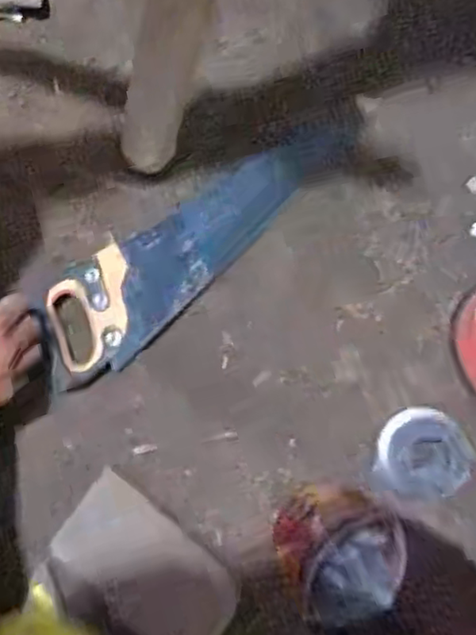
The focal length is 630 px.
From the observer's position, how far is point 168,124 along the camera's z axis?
72.9 cm

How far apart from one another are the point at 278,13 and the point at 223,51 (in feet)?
0.29

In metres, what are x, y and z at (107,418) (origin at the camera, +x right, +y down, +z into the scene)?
(-0.146, 0.109, 0.705)

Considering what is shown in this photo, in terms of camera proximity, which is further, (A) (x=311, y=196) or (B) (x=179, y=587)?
(A) (x=311, y=196)

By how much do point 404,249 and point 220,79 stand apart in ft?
0.97

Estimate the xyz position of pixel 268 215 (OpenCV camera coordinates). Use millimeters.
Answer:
(33, -121, 750)

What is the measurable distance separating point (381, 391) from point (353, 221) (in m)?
0.19

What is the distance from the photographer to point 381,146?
782mm

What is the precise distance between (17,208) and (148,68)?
0.761 ft

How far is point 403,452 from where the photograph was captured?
745mm

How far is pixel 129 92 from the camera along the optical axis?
28.24 inches

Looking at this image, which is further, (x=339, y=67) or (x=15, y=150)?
(x=339, y=67)

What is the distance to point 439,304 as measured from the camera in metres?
0.79

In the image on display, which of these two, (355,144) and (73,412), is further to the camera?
(355,144)

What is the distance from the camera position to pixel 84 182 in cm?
70.8

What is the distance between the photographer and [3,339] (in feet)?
1.87

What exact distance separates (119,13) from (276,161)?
0.862 ft

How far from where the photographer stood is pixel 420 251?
2.611 ft

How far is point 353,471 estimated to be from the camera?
0.74 meters

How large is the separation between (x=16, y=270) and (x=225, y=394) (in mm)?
272

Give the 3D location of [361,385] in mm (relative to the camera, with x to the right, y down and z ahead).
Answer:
(129, 69, 763)
